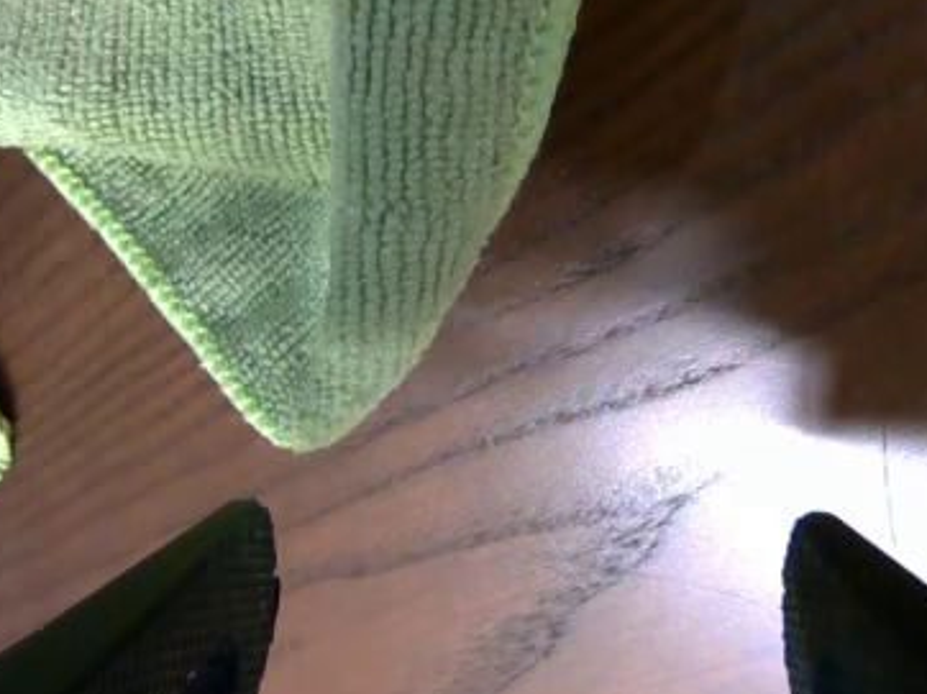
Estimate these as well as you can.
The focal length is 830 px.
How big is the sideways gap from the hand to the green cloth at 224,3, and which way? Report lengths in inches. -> 1.6 to the left
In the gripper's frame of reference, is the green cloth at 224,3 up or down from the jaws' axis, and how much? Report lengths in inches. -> 2.3 up
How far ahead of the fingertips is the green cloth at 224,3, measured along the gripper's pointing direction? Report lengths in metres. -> 0.043
